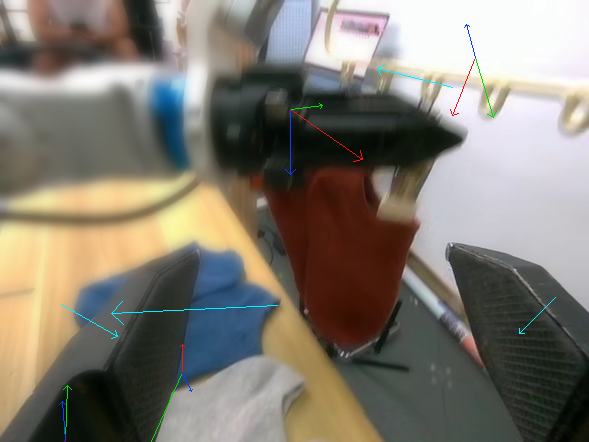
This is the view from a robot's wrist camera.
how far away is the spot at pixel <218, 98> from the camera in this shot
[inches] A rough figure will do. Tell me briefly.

Somewhere near 7 inches.

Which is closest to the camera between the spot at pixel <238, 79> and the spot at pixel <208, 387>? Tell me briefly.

It's the spot at pixel <238, 79>.

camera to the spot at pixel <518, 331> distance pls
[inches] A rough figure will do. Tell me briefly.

Looks like 3 inches.

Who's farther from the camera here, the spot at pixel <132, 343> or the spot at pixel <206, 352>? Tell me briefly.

Looks like the spot at pixel <206, 352>.

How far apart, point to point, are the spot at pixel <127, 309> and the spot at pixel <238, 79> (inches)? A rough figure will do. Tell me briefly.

About 5 inches, straight-line.

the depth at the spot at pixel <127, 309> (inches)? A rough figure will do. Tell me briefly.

It's 3 inches away.

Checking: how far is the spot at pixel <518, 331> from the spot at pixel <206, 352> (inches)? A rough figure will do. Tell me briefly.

approx 12 inches

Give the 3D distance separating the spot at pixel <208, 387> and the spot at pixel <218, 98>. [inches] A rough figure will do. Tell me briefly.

Just about 10 inches.

